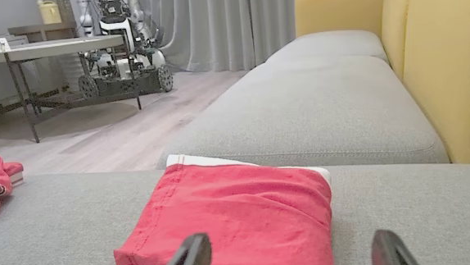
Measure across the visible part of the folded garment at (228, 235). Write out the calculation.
Actual size ≈ 15.5 cm
Edges: (135, 227), (331, 245)
Size in pixels = √((331 − 135)² + (245 − 227)²) = 197 px
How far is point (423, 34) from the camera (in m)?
1.08
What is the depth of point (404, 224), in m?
0.38
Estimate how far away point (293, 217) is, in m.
0.30
